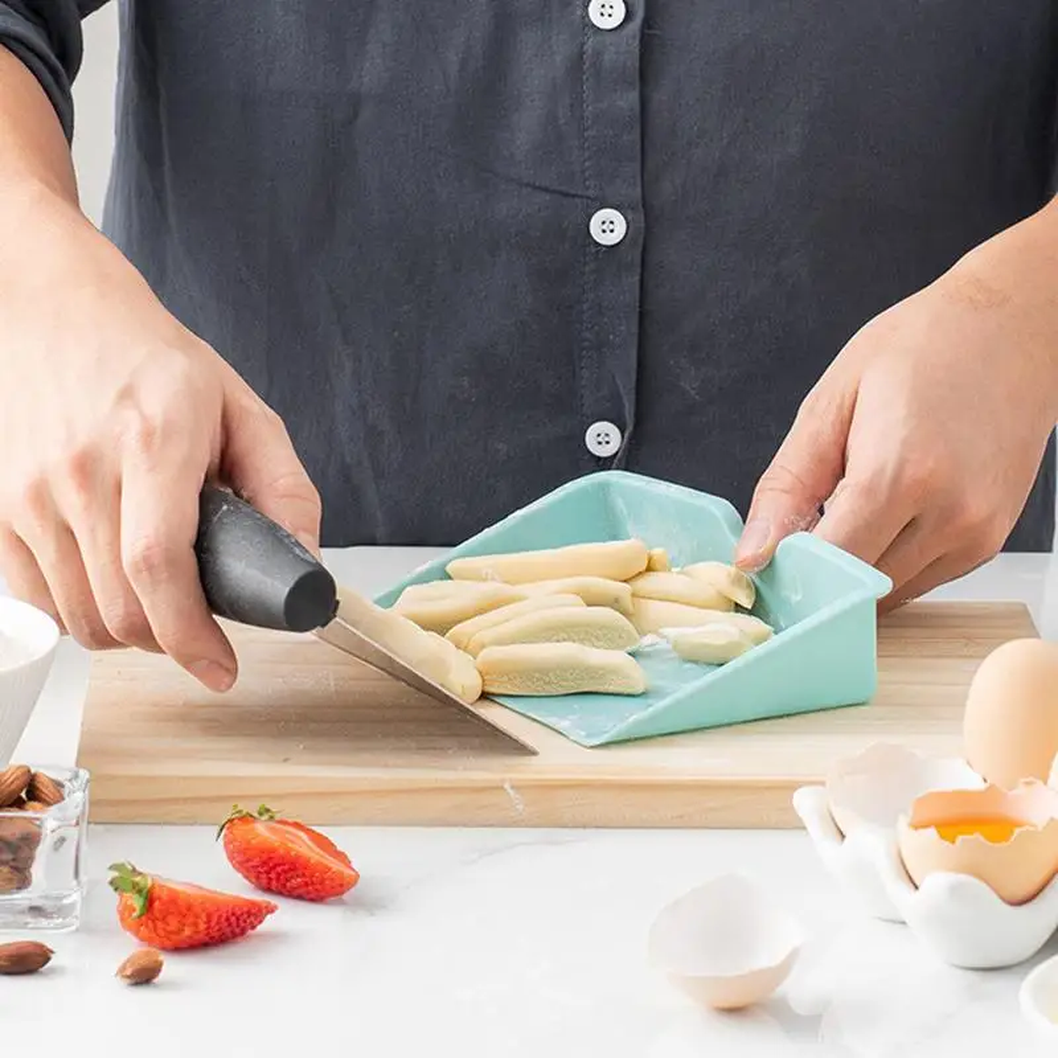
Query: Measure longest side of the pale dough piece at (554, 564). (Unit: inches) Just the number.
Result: 2.9
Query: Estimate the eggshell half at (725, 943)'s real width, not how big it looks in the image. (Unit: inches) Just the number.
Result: 1.7
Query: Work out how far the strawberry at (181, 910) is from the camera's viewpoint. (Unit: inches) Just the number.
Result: 35.6
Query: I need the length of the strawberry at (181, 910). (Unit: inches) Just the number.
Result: 1.6
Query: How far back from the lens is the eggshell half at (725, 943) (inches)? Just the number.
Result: 35.0
